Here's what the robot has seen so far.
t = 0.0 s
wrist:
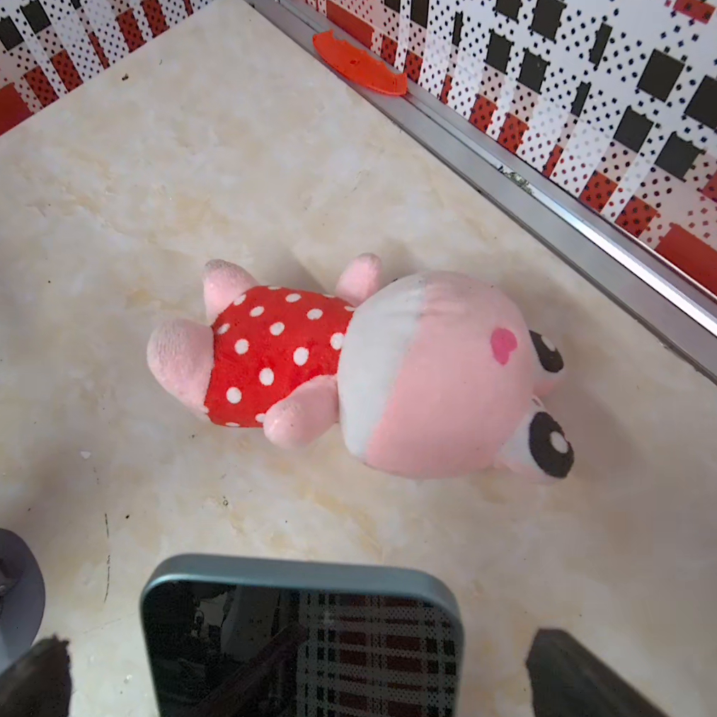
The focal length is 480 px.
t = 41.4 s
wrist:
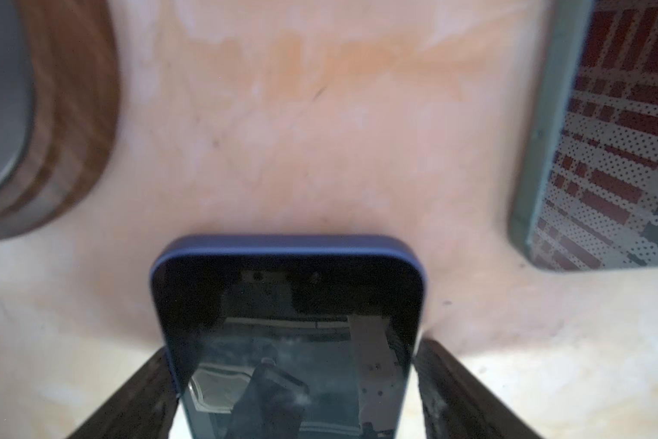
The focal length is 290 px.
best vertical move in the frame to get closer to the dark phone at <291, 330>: up
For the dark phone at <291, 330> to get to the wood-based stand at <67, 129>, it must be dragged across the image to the left.
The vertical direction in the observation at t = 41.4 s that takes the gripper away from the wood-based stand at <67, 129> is down.
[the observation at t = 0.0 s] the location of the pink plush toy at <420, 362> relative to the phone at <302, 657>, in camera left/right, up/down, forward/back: 50 mm to the right, 70 mm up and 94 mm forward
